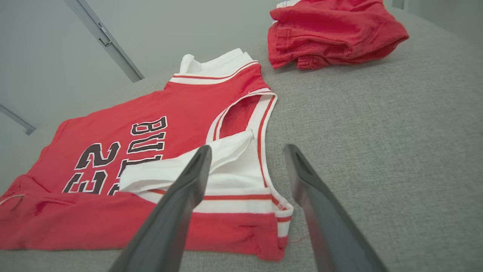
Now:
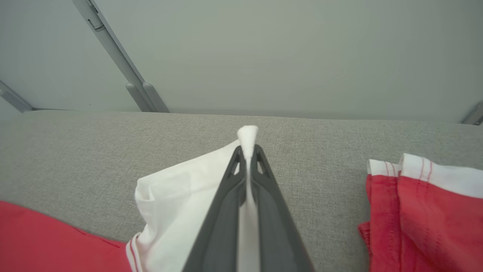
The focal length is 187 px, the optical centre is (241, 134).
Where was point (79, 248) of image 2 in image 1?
[145, 100]
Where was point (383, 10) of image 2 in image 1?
out of view
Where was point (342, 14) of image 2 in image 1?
out of view
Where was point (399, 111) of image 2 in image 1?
hidden
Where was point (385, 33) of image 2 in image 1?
out of view
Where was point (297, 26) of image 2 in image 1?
out of view
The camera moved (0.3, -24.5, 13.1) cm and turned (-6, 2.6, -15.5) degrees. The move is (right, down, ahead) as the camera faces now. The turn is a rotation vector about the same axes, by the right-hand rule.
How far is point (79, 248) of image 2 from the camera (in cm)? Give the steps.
Same point in image 1: (145, 100)
Lens distortion: too large to triangulate
Depth: about 17.1 cm
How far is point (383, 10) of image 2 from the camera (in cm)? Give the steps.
Same point in image 1: out of view, so can't triangulate
Depth: about 29.6 cm
